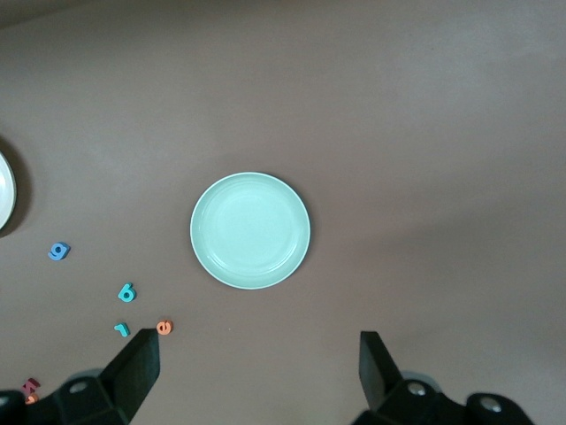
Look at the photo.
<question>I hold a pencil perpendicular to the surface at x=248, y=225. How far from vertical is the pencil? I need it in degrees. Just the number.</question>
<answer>1</answer>
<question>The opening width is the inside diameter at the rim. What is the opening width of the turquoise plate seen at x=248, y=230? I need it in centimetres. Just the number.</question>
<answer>18.7</answer>
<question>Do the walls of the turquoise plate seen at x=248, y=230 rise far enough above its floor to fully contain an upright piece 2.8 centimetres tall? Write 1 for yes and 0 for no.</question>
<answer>0</answer>
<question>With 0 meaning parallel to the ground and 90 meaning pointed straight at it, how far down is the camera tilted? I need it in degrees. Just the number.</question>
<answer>81</answer>
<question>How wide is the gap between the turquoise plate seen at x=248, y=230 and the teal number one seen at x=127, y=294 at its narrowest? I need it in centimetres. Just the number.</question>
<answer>13.7</answer>
